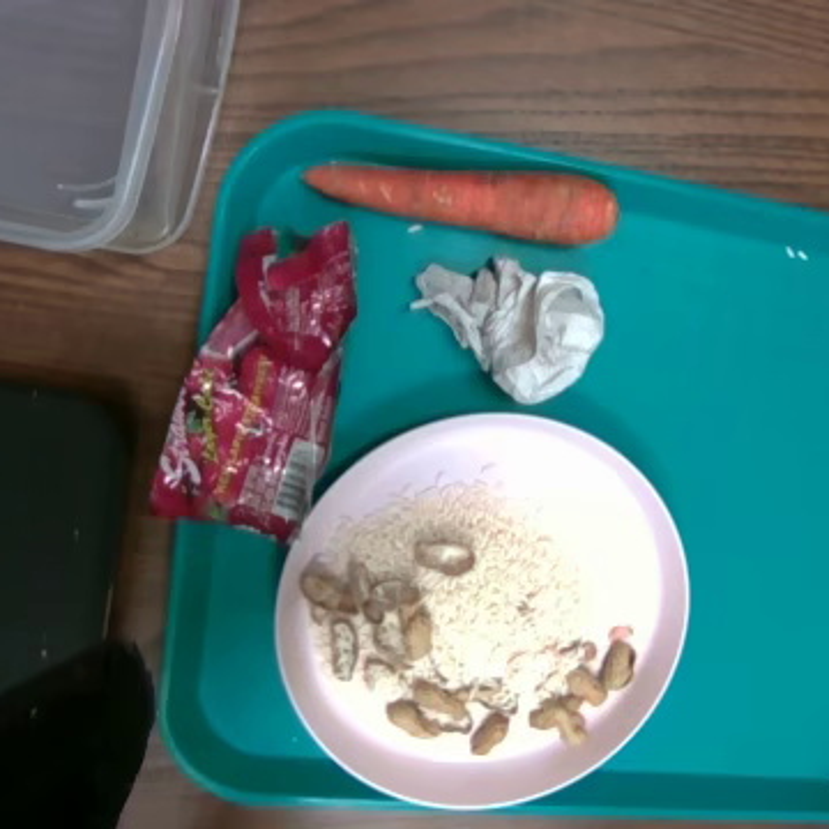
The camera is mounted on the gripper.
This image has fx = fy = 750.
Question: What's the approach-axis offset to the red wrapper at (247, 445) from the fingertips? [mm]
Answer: 194 mm.

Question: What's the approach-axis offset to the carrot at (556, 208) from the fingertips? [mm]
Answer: 241 mm.

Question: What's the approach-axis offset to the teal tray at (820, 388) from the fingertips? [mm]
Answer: 268 mm.

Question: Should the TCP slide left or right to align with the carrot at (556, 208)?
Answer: Right.

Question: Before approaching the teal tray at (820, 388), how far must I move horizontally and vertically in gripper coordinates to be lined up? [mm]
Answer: Right 155 mm, then down 78 mm.

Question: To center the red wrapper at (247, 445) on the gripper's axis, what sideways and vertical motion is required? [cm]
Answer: Left 10.5 cm, then down 7.1 cm.

